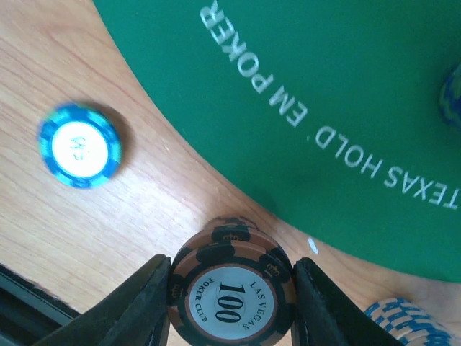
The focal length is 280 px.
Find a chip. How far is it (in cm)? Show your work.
Pixel: (79, 142)
Edge pixels: (49, 116), (110, 177)
Span in the image = √((110 - 49)² + (177 - 116)²) = 86 px
Real span ≈ 4.1 cm
Depth = focal length · real span / span in the image = 280 · 4.1 / 86 = 13.3 cm
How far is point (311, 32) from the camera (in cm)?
13.6
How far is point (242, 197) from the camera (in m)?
0.15
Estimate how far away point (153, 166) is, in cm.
15.1
